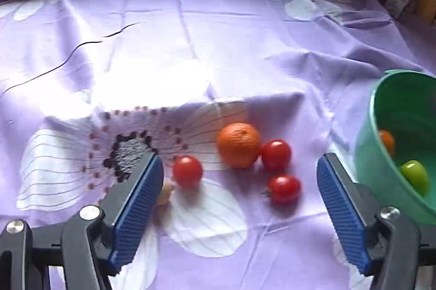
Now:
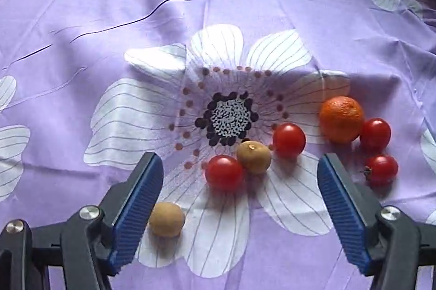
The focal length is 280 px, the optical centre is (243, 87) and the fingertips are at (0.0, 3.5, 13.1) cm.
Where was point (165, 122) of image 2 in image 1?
[78, 165]
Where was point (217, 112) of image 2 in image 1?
[121, 151]
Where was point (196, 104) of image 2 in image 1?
[102, 146]
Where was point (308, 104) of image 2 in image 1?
[206, 133]
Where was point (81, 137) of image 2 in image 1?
[14, 185]
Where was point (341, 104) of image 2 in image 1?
[233, 132]
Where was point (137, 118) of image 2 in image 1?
[54, 164]
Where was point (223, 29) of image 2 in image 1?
[127, 69]
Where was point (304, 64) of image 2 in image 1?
[200, 95]
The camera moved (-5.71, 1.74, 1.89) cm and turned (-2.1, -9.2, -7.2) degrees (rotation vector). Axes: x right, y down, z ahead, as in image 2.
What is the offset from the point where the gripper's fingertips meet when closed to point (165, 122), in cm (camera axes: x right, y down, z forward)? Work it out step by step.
Same point in image 1: (78, 165)
Lens distortion: too large to triangulate
Depth by eye ≈ 22.0 cm
Right of the camera ≈ -6.4 cm
Down from the camera ≈ 2.9 cm
From the fingertips = (right, down, depth) − fingertips = (-6.4, 2.9, 22.0) − (0.0, 3.5, 13.1) = (-6.4, -0.6, 8.9) cm
Would the fingertips close on that exact spot? no
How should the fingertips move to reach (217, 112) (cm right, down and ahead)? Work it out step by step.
Same point in image 1: (121, 151)
Lens distortion: too large to triangulate
Depth by eye ≈ 23.1 cm
Right of the camera = (x − centre x) × depth ÷ focal length = (217 − 243) × 23.1 ÷ 280 = -2.1 cm
Down from the camera = (y − centre y) × depth ÷ focal length = (112 − 87) × 23.1 ÷ 280 = 2.1 cm
From the fingertips = (right, down, depth) − fingertips = (-2.1, 2.1, 23.1) − (0.0, 3.5, 13.1) = (-2.1, -1.4, 10.0) cm
Would the fingertips close on that exact spot? no
